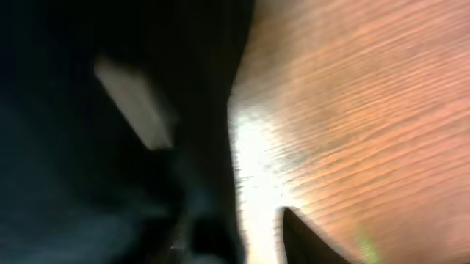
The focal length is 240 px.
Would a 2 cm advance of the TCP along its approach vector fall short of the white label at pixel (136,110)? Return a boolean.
True
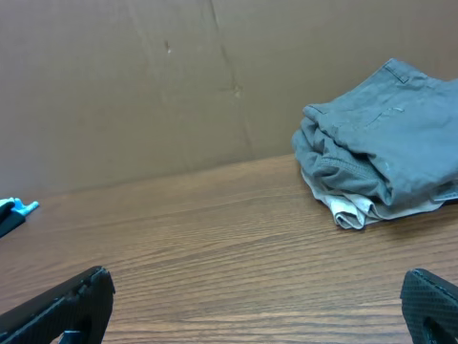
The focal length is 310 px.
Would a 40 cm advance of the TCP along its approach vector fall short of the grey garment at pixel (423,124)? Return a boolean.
False
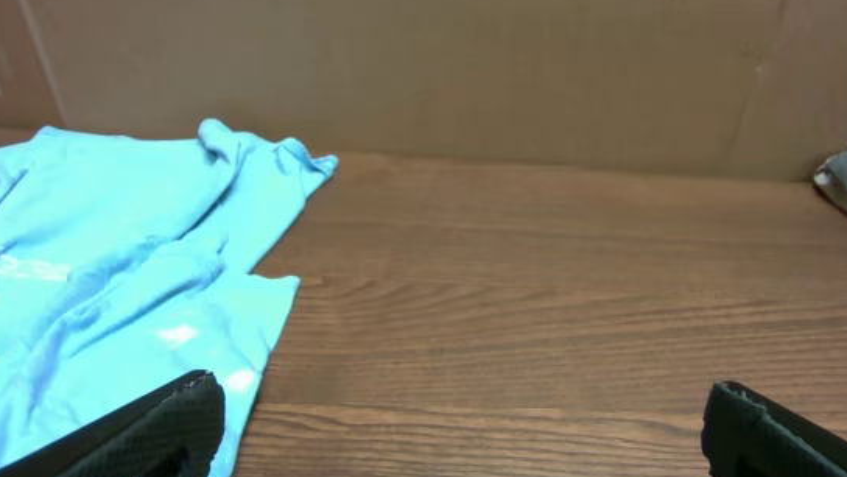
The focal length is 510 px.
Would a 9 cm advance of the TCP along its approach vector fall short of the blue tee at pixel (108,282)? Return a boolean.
True
